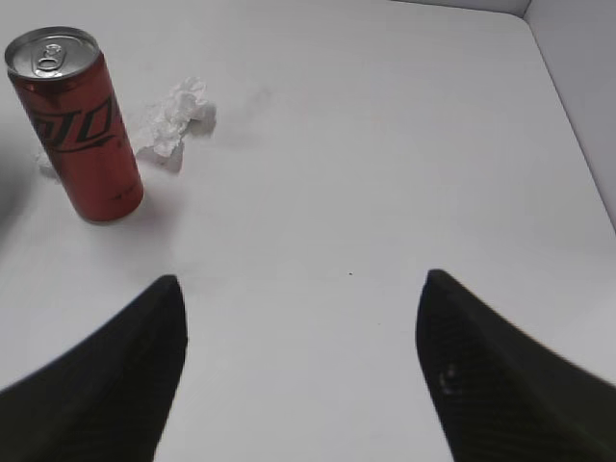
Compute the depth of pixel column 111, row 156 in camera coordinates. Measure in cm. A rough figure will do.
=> about 34 cm
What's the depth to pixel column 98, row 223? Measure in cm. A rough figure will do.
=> about 38 cm
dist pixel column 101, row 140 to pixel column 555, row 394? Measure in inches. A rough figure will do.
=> about 12 in
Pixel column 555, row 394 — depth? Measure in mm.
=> about 70 mm
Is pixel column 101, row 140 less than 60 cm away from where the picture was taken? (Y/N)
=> Y
